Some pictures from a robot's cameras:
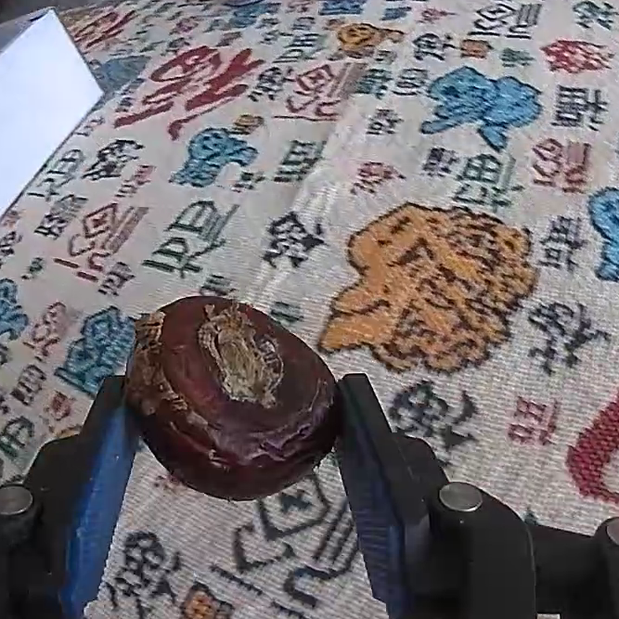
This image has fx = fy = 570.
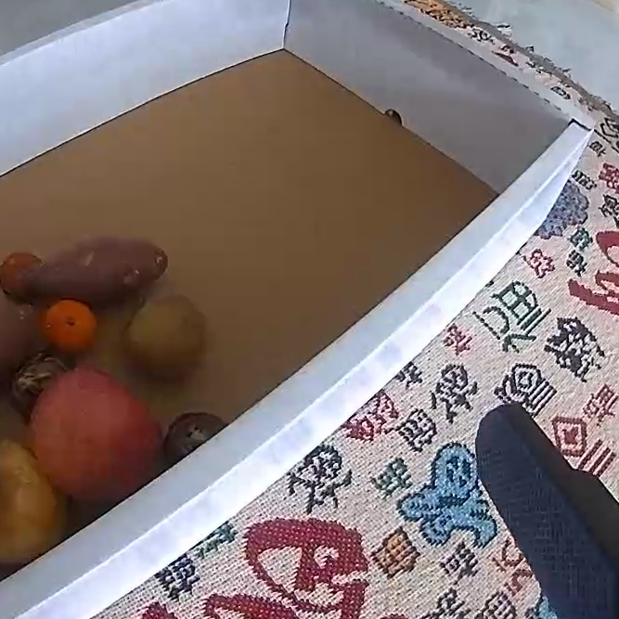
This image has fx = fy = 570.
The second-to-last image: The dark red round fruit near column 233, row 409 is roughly 36 mm across.
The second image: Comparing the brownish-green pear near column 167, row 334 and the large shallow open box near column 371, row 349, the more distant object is the brownish-green pear.
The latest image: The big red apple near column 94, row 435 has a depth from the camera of 241 mm.
